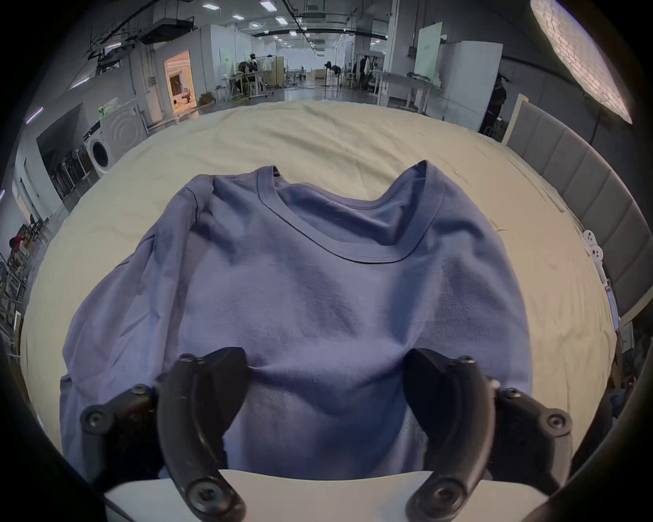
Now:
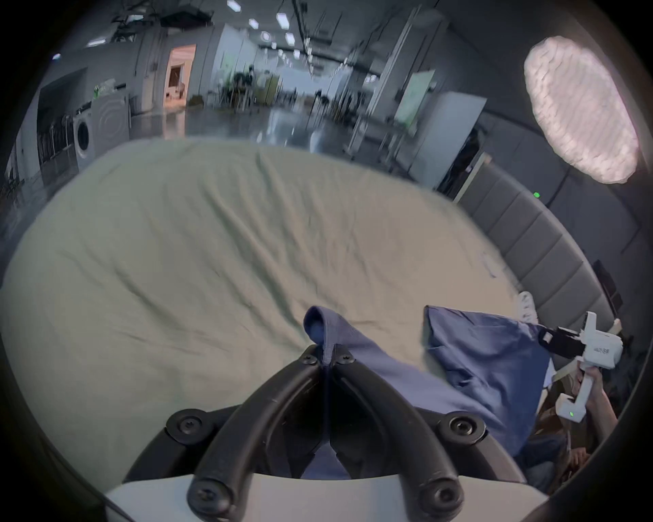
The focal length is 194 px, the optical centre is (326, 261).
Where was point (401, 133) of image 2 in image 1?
[426, 86]
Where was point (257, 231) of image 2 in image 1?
[349, 154]
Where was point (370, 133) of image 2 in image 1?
[393, 92]
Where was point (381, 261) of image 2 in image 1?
[480, 184]
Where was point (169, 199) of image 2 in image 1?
[221, 146]
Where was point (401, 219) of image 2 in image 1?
[472, 153]
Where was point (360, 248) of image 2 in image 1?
[458, 172]
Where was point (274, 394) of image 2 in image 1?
on the gripper
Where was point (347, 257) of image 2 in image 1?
[452, 178]
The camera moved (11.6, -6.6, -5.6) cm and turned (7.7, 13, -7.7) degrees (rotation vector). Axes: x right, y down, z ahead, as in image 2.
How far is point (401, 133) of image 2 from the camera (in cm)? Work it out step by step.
Same point in image 1: (426, 86)
Lens distortion: too large to triangulate
Depth by eye: about 257.2 cm
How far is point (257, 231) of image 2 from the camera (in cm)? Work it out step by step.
Same point in image 1: (349, 154)
Lens distortion: too large to triangulate
Depth by eye: about 33.4 cm
